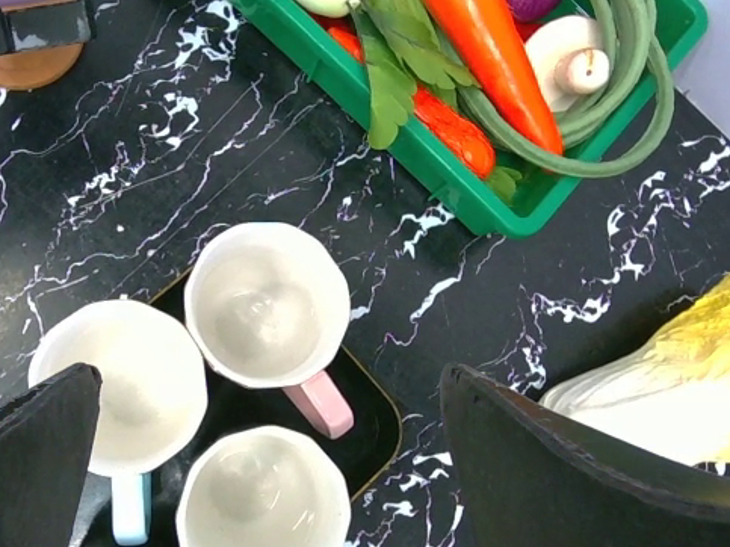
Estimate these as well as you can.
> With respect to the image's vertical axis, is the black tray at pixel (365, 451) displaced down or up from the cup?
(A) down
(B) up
A
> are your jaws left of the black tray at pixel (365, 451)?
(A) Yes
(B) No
A
